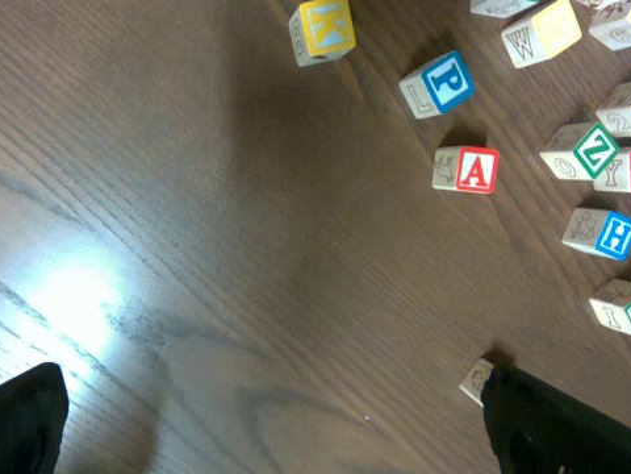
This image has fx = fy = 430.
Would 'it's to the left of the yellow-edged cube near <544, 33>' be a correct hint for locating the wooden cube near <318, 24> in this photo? yes
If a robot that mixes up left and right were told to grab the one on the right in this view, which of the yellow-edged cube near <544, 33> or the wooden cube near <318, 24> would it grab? the wooden cube
